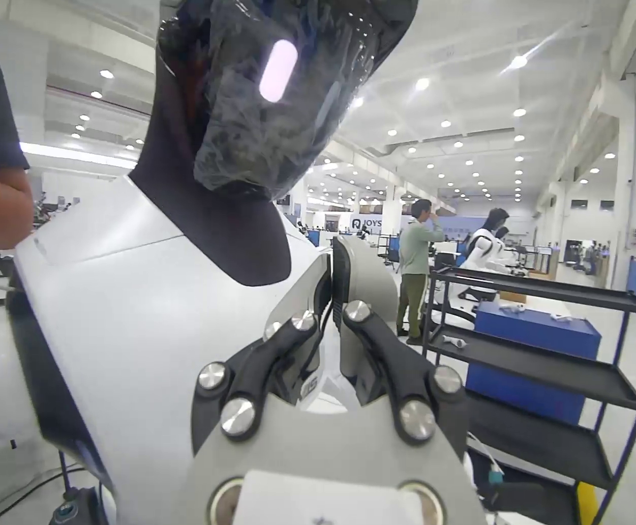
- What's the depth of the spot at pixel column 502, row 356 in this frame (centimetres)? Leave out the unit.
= 120.0
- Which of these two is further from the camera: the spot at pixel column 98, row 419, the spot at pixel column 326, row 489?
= spot at pixel column 98, row 419
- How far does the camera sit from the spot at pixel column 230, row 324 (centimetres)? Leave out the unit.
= 19.0
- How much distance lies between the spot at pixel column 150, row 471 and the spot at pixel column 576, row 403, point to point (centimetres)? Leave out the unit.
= 180.7
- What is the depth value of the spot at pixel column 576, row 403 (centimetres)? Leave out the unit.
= 113.4
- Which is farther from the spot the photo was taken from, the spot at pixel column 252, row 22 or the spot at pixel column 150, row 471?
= spot at pixel column 150, row 471
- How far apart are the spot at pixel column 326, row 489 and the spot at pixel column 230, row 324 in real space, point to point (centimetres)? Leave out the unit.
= 15.7
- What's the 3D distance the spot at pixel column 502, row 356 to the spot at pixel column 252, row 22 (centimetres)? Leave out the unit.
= 156.0
